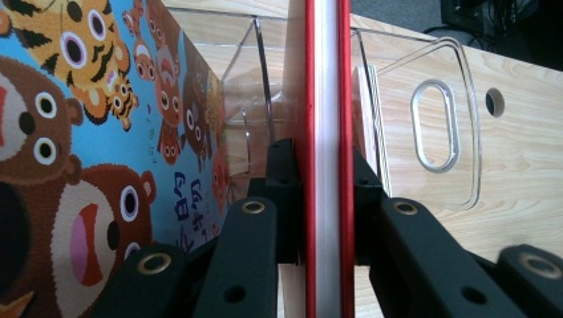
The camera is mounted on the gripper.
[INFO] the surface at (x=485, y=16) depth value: 153.2 cm
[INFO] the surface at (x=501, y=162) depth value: 46.5 cm
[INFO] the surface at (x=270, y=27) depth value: 20.5 cm
